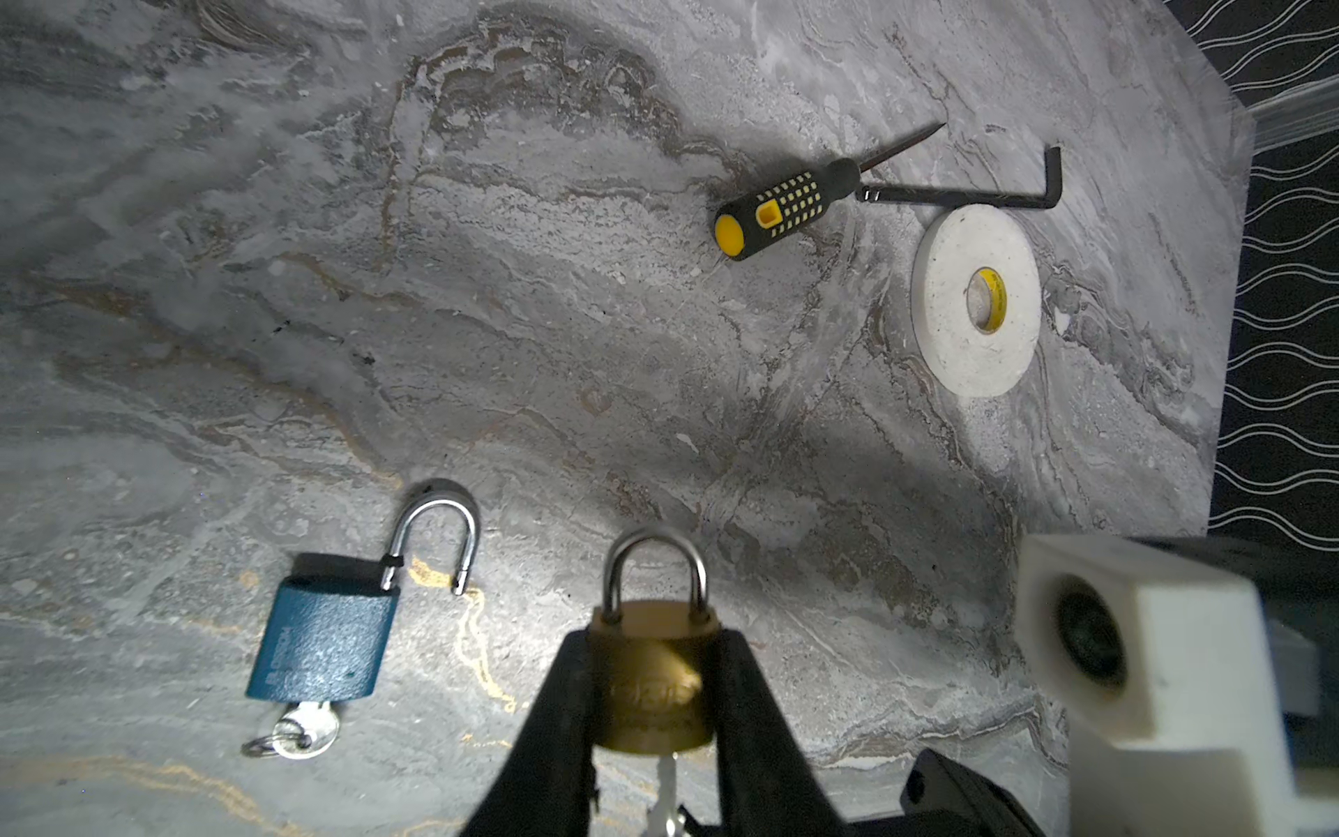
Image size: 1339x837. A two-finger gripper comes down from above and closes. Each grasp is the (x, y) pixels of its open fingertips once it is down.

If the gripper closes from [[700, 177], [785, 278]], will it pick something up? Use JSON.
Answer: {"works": true}

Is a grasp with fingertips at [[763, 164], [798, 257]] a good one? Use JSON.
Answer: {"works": true}

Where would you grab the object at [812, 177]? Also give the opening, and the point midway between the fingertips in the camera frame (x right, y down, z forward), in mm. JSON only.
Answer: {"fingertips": [[766, 165], [797, 255]], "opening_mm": 46, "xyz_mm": [65, -88, 244]}

